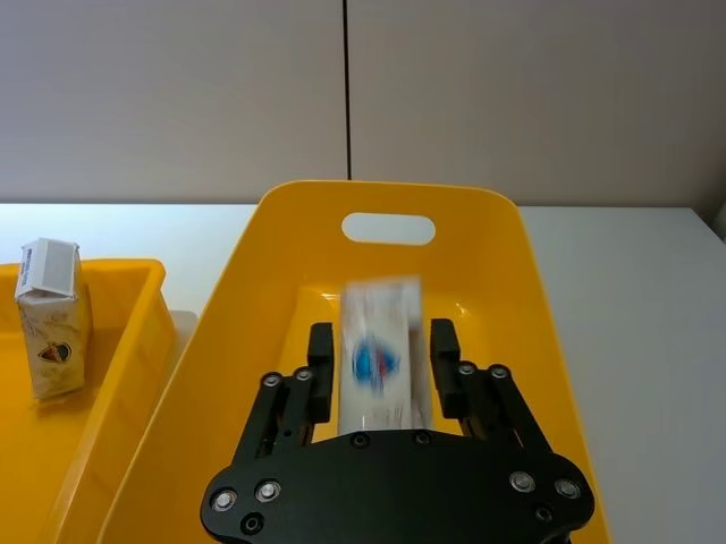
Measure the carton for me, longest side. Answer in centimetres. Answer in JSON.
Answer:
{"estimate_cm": 11.9}
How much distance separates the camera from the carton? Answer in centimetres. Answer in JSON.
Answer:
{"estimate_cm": 29.5}
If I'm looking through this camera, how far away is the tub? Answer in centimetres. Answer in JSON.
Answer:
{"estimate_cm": 28.5}
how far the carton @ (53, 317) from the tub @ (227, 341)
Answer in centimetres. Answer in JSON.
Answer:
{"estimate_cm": 12.1}
